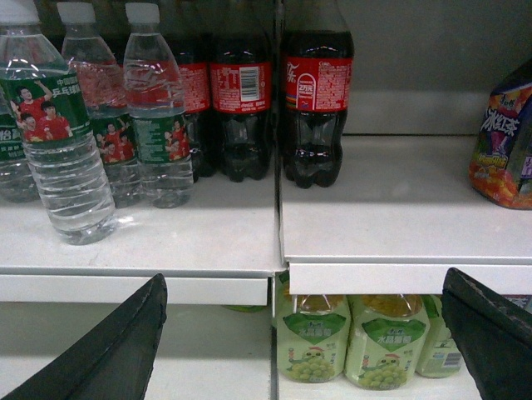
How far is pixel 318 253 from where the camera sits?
1.070 ft

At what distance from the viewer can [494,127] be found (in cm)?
39.4

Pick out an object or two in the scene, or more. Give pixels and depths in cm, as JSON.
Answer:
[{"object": "snack bag", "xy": [504, 141], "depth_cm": 38.3}]

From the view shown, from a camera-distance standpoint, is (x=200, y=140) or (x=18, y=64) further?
(x=200, y=140)

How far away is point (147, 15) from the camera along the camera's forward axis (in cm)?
32.7

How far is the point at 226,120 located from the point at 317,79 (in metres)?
0.129

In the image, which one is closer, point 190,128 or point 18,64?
point 18,64

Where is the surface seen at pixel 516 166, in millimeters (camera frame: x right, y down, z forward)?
(280, -48, 380)

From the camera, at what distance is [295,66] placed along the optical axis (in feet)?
1.255

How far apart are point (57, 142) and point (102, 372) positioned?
0.951ft

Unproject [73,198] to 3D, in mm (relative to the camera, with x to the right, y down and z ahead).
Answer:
(-194, -9, 324)

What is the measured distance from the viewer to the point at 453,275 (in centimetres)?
9.2

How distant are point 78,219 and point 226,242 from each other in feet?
0.497

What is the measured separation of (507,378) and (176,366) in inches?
20.62

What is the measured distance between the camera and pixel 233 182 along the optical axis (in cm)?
48.0

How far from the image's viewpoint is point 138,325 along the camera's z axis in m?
0.080

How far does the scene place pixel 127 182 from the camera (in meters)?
0.407

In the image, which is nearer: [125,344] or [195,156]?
[125,344]
